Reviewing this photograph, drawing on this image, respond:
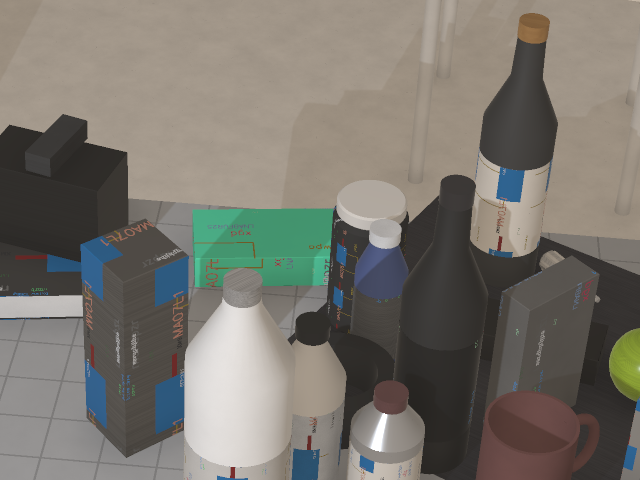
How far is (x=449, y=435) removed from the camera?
5.310 ft

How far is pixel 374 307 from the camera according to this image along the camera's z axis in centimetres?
170.0

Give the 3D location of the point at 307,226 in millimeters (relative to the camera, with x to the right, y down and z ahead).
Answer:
(-13, -14, 1881)

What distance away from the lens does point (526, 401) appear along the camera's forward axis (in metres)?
1.596

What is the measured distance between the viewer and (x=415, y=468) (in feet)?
5.114

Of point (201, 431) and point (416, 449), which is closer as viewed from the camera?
point (201, 431)

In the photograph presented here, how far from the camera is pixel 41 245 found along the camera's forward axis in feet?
5.991

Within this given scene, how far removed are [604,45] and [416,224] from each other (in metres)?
1.842

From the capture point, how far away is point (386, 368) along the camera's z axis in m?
1.687

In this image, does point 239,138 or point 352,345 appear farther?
point 239,138

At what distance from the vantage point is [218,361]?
1371 millimetres

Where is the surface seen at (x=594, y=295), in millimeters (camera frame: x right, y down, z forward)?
(255, 52, 1648)

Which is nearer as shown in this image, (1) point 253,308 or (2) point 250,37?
(1) point 253,308

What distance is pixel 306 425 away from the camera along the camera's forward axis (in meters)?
1.533

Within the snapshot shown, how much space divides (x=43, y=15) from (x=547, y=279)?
224.8cm

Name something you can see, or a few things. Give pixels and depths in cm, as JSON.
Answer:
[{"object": "box", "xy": [135, 335], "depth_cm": 156.1}]

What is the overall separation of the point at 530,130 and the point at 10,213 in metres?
0.535

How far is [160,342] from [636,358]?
0.461 m
